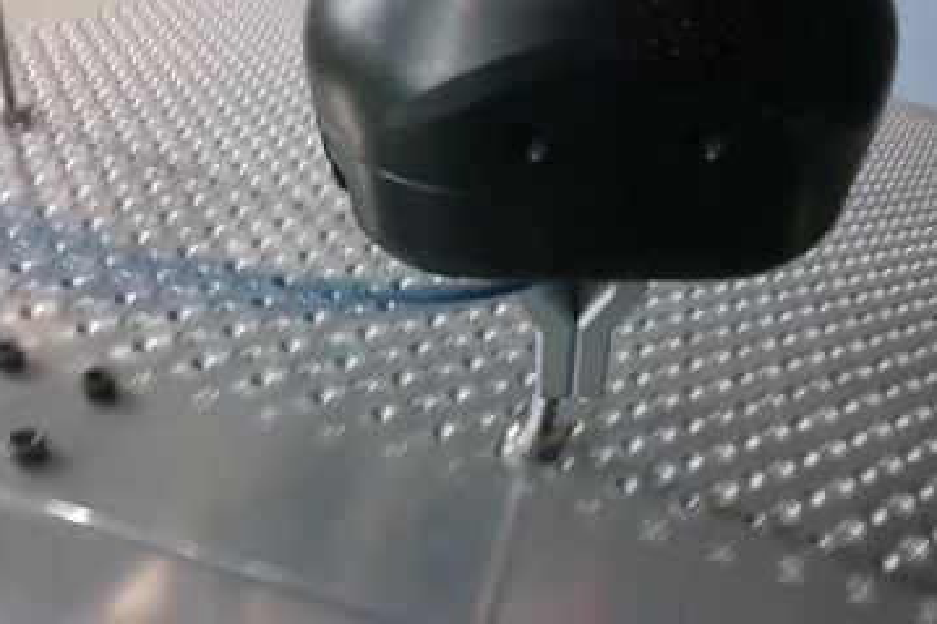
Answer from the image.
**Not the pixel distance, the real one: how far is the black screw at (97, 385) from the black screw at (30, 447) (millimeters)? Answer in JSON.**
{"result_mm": 27}

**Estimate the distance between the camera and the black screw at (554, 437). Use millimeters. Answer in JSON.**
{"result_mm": 261}

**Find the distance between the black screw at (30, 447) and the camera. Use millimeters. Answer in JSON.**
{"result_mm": 213}

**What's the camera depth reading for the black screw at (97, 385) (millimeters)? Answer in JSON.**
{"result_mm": 233}

